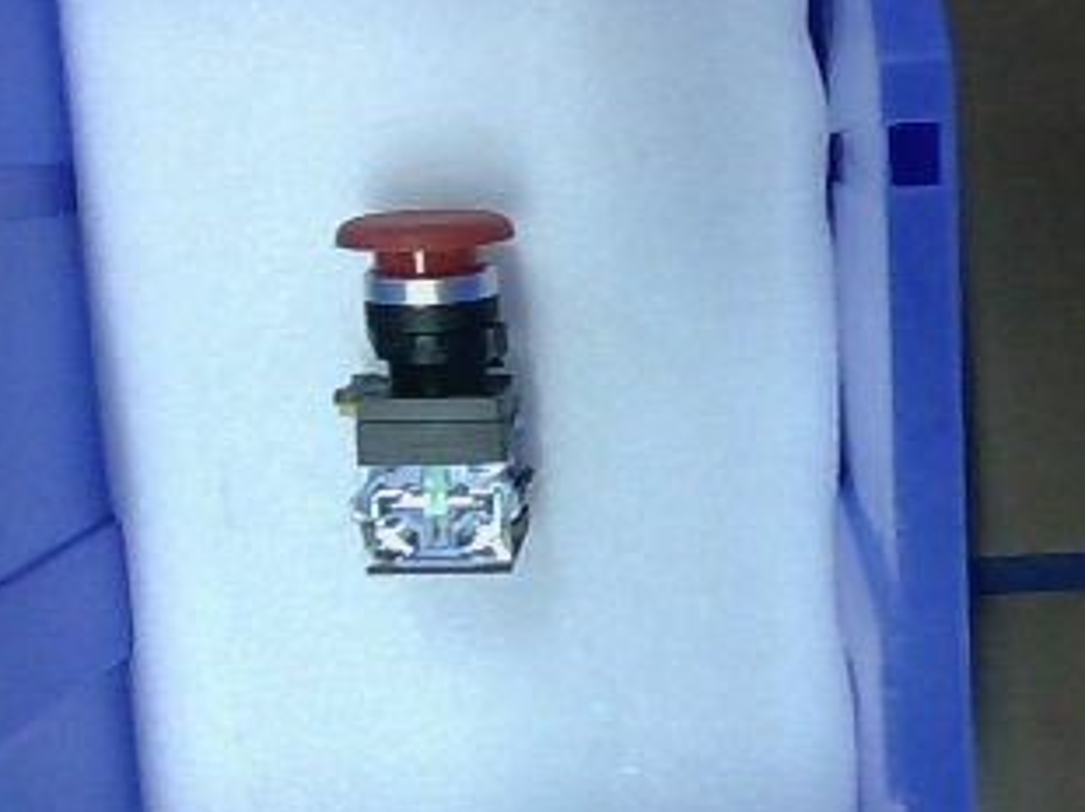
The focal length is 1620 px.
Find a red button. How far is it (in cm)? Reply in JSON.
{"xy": [414, 243], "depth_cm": 33.8}
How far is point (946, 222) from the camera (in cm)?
26.4
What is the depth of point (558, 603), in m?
0.383
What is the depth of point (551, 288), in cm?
37.3
